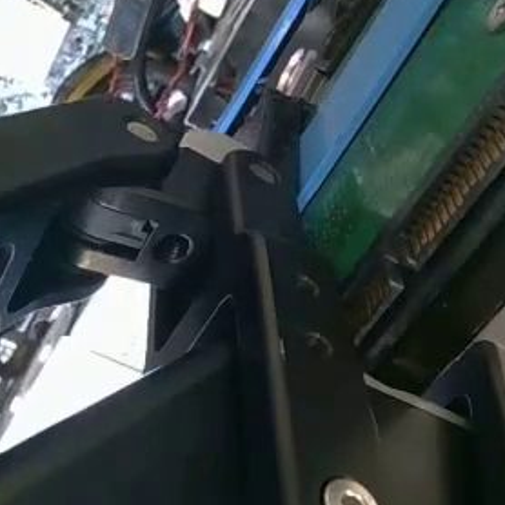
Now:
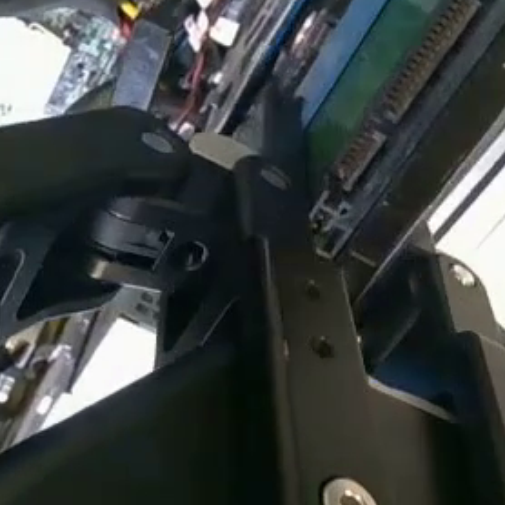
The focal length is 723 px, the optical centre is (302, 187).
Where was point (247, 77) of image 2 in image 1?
[233, 39]
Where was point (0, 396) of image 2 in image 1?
[3, 358]
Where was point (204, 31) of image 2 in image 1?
[193, 2]
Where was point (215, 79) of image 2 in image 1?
[204, 46]
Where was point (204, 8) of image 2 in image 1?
out of view
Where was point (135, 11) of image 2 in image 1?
out of view
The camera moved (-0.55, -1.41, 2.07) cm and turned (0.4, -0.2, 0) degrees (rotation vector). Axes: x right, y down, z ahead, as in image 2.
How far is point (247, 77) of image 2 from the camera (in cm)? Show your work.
Match in image 1: (233, 39)
Lens distortion: small
Without the rotation = (233, 39) rotated by (-0.4, 0.2, 0) degrees = (236, 44)
Parallax in y = 44 - 77 = -33 px
Pixels from centre = 44 - 187 = -143 px
Depth = (focal length * move down - pixels from centre * move ahead) / parallax = (723 * (-1.41) - (-143) * 2.07) / (-33) = (-1019.43 - (-296.01)) / (-33) = -723.42 / (-33) = 21.9 cm
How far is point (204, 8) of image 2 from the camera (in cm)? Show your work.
Match in image 1: out of view, so can't triangulate
Depth: about 28.2 cm
